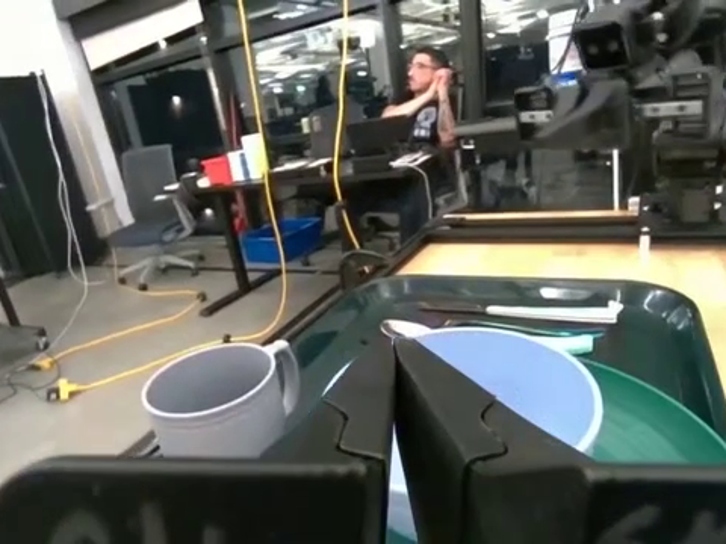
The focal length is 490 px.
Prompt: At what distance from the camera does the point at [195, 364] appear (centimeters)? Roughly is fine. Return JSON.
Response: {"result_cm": 34}

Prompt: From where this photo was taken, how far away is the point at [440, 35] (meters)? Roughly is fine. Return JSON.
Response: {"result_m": 3.45}

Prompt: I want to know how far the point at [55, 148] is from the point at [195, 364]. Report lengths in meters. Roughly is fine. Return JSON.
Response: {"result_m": 4.84}

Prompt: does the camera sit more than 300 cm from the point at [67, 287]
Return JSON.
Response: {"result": true}

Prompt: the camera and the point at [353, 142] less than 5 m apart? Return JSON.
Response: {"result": true}

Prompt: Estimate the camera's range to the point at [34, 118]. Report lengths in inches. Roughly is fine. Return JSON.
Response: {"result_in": 161}

